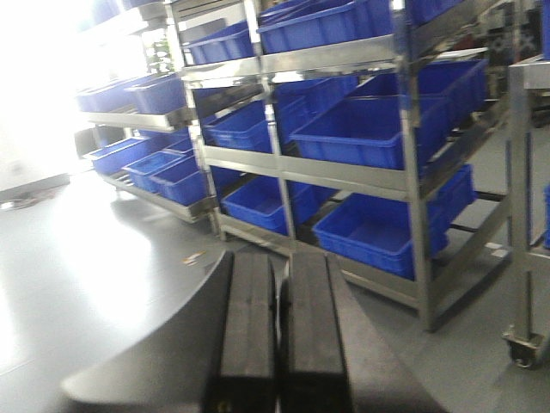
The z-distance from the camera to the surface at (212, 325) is 80 mm.
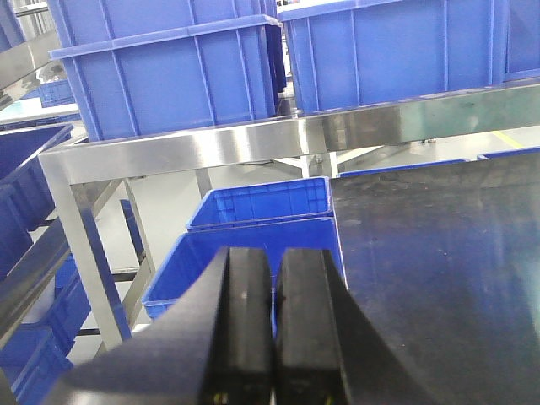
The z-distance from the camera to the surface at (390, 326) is 327 mm.
